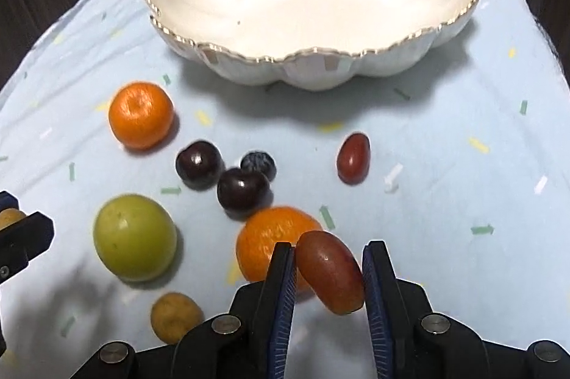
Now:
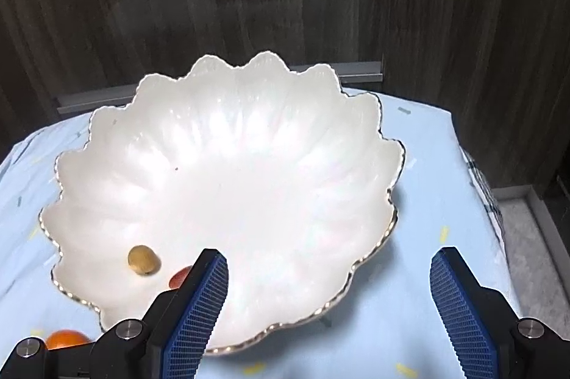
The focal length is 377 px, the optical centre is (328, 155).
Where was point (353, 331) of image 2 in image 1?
[429, 107]
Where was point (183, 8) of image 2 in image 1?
out of view
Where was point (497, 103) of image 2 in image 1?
[558, 16]
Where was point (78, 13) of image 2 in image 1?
out of view
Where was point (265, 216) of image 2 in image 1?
[353, 19]
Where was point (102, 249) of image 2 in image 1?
[194, 28]
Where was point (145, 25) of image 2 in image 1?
out of view
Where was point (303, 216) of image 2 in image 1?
[388, 23]
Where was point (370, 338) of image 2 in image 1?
[445, 113]
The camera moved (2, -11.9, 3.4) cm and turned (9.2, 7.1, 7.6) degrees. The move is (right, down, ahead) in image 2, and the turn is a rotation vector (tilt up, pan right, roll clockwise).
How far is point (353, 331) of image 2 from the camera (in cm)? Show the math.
Same point in image 1: (429, 107)
Lens distortion: too large to triangulate
Estimated depth ≈ 23.5 cm
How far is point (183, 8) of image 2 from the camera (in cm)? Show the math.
Same point in image 1: out of view, so can't triangulate
Estimated depth ≈ 47.0 cm
